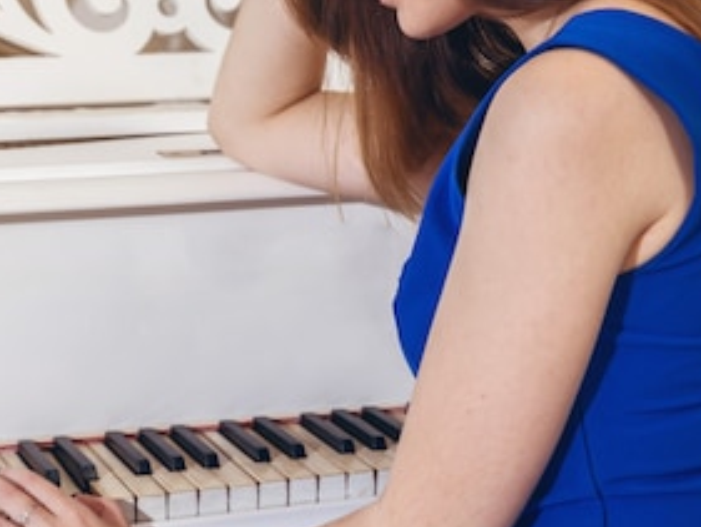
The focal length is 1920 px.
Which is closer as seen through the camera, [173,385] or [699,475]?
[699,475]

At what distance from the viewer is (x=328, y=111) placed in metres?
1.89

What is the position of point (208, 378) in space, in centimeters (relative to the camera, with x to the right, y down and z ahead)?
(-14, 12, 194)

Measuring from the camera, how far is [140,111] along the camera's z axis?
2.14m

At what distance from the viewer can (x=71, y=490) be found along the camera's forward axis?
1.76 meters

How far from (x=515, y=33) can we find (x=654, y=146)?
32 centimetres

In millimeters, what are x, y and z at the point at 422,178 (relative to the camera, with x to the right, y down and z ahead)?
(67, -79, 1781)

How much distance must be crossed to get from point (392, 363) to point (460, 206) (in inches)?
25.5

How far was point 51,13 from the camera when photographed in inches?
81.0

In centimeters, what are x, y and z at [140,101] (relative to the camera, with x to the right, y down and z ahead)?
(-23, -18, 211)

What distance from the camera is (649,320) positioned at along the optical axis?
4.47ft

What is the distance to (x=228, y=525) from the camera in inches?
69.9

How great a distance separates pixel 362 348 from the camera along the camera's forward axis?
2.01 metres

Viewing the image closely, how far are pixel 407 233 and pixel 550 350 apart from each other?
0.73 metres

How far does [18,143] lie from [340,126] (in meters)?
0.41

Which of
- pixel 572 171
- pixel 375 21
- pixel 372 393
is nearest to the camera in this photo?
pixel 572 171

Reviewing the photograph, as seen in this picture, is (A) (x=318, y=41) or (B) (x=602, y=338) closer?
(B) (x=602, y=338)

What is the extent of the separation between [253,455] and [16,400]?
0.79ft

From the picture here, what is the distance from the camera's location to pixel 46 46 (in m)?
2.05

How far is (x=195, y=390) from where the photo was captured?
6.36 feet

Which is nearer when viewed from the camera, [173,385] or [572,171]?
[572,171]

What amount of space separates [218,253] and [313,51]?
224mm

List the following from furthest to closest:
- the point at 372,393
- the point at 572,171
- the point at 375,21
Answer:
the point at 372,393
the point at 375,21
the point at 572,171
